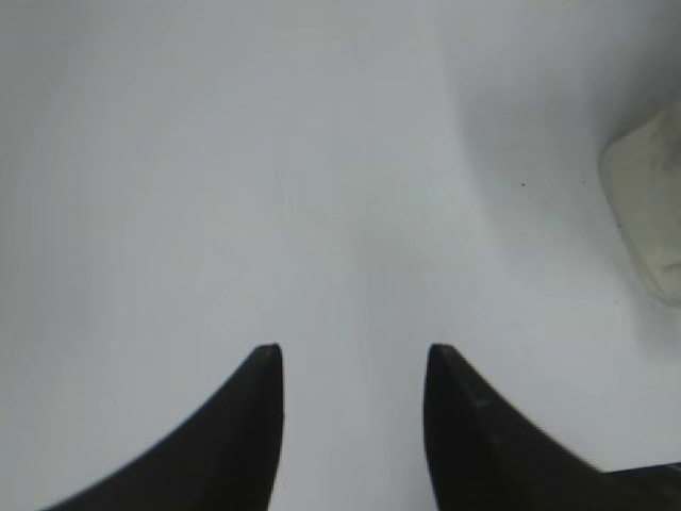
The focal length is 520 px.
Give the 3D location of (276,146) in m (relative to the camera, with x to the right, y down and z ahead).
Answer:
(-0.052, -0.074, 0.424)

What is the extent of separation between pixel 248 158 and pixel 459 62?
18.7 cm

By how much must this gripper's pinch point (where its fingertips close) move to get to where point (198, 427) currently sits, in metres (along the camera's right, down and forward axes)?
(-0.025, -0.002, -0.038)

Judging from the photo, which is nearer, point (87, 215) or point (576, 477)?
point (576, 477)

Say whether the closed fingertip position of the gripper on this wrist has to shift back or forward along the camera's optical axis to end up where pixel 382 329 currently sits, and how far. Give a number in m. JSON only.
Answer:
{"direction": "forward", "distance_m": 0.268}

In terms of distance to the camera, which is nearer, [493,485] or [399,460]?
[493,485]

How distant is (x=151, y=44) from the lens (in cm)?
44.9

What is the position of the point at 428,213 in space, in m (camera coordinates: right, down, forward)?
(0.068, -0.019, 0.404)

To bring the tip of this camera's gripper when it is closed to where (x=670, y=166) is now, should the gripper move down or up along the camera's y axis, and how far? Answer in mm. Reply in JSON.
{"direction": "up", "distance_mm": 76}

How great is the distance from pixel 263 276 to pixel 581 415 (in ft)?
0.815

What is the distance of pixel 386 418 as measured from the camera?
1.232 feet

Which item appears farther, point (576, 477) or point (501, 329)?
point (501, 329)

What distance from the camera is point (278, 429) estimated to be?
0.114 meters

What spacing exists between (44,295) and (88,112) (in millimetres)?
154

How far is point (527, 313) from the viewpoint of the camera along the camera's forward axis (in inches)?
15.12

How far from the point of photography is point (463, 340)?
0.383 m

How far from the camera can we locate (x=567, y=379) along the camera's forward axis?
14.68 inches

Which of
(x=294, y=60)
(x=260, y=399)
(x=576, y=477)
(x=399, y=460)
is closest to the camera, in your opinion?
(x=576, y=477)

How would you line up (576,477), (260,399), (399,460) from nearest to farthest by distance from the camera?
(576,477), (260,399), (399,460)

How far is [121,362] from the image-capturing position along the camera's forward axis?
1.304 feet

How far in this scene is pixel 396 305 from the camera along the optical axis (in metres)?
0.392

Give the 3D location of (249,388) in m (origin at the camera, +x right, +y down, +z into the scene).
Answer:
(-0.016, 0.027, 0.095)

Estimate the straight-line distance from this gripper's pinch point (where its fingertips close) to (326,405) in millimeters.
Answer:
275

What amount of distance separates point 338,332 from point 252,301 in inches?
2.76

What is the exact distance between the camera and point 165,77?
44.3 cm

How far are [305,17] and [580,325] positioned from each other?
0.326m

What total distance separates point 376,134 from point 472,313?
158mm
